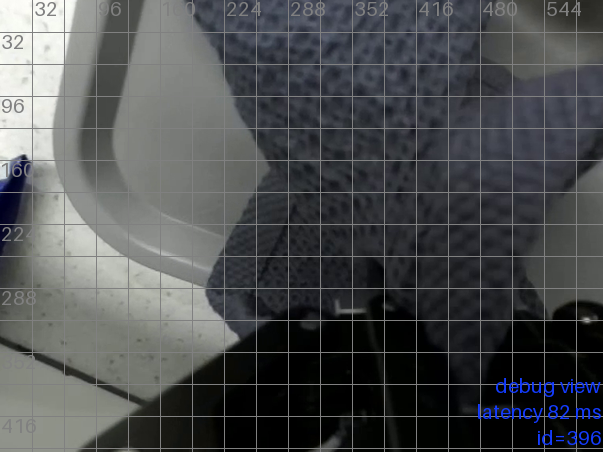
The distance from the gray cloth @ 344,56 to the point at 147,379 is 253 millimeters.
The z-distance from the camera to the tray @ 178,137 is 251 millimeters.
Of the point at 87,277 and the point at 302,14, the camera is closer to the point at 302,14.
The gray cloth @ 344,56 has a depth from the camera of 126 millimeters.
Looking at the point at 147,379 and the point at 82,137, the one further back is the point at 147,379.
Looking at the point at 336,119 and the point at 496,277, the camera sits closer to the point at 496,277.
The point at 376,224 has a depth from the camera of 134 millimeters.
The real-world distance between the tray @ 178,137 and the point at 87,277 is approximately 95 millimeters.
